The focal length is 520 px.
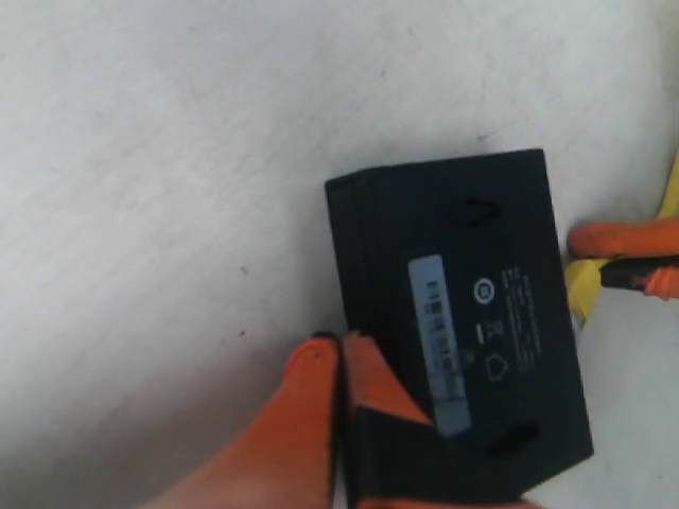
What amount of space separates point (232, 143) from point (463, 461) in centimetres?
8.4

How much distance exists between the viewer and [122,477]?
0.11 m

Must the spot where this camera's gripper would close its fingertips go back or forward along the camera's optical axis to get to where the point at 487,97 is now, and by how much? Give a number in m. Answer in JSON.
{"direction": "forward", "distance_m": 0.051}

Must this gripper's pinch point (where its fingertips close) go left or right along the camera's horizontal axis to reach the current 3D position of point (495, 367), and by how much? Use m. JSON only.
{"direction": "right", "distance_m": 0.036}

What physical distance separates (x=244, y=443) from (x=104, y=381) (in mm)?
50

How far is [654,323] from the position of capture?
8.78 inches

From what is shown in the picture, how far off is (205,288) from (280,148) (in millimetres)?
39

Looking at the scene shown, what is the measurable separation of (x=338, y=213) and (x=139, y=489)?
0.07 m

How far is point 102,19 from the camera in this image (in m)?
0.11

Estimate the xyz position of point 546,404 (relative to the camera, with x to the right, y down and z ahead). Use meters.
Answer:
(0.052, 0.043, 0.132)

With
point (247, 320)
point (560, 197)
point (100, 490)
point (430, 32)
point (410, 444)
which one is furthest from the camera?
point (560, 197)

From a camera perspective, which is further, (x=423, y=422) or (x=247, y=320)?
(x=247, y=320)

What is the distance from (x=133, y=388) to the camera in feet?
0.36

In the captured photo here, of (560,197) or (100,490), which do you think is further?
(560,197)

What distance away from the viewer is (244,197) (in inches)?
4.90

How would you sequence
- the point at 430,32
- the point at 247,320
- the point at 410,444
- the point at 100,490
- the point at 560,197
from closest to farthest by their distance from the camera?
1. the point at 410,444
2. the point at 100,490
3. the point at 247,320
4. the point at 430,32
5. the point at 560,197

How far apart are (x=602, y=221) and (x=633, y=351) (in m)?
0.06

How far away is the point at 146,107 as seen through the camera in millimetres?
114

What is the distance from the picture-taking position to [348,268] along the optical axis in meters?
0.12

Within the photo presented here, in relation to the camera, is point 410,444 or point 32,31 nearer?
point 410,444

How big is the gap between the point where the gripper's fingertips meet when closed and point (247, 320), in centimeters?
2.6

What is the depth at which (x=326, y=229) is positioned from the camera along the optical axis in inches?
5.34

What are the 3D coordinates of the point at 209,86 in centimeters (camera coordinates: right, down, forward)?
(-3.0, -3.3, 12.1)

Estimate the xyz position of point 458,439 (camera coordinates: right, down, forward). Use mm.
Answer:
(27, 46, 117)

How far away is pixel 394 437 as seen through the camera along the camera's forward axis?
0.08m

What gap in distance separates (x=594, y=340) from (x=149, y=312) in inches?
6.53

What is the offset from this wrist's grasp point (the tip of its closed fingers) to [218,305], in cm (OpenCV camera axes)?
(-2.9, -1.5, 0.1)
